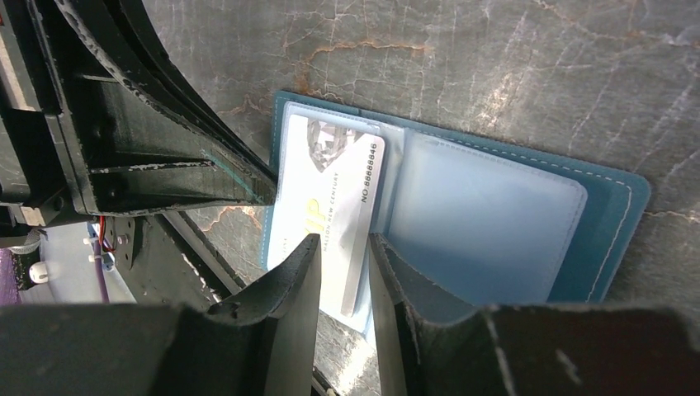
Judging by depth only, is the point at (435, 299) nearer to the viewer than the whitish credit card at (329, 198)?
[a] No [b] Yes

b

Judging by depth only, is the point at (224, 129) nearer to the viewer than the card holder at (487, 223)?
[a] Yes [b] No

b

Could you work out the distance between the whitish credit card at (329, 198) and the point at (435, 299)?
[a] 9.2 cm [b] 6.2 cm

a

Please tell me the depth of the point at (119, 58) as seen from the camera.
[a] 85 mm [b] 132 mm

b

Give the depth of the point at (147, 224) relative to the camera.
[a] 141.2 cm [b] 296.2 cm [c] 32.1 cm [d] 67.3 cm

c

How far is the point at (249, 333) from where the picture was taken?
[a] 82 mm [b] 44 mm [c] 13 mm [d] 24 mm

b

